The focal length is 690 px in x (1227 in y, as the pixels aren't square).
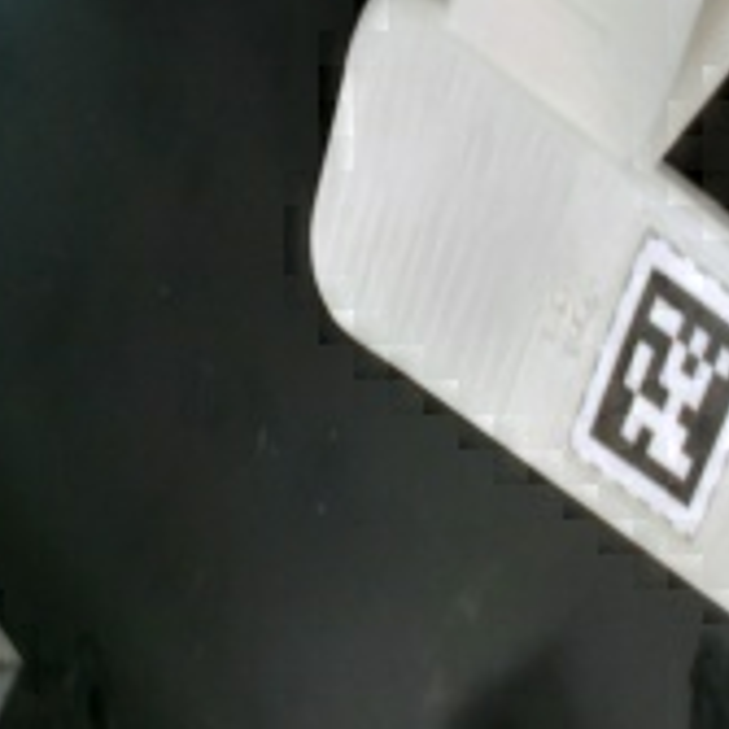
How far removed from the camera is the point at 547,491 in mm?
149

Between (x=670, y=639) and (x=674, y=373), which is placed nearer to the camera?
(x=674, y=373)

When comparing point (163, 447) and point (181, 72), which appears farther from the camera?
point (163, 447)

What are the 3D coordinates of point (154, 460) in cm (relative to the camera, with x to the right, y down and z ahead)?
(-4.7, 1.2, 15.4)

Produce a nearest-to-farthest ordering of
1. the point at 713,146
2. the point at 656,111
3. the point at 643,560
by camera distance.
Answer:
the point at 656,111 < the point at 713,146 < the point at 643,560

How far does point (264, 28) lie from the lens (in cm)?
12.9

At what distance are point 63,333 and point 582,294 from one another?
106 millimetres

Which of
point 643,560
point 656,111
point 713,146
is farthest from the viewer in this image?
point 643,560

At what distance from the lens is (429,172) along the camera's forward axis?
11.3 centimetres

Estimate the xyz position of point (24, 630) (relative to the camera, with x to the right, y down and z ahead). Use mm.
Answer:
(-83, 36, 169)

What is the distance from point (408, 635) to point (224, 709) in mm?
47

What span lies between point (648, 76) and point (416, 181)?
3.6 centimetres

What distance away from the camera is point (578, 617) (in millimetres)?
156

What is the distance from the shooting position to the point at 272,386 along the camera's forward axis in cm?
14.7

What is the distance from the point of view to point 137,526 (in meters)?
0.16

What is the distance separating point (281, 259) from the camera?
14.0cm

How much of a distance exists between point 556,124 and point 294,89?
0.163 feet

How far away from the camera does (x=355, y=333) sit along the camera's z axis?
12.1cm

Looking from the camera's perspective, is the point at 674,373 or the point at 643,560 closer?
the point at 674,373

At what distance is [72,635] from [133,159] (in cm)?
7.2

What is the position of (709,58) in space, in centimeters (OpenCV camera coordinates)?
(5.3, -2.6, 10.6)

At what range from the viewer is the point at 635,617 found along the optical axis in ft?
0.51

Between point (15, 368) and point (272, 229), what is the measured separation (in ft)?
0.20
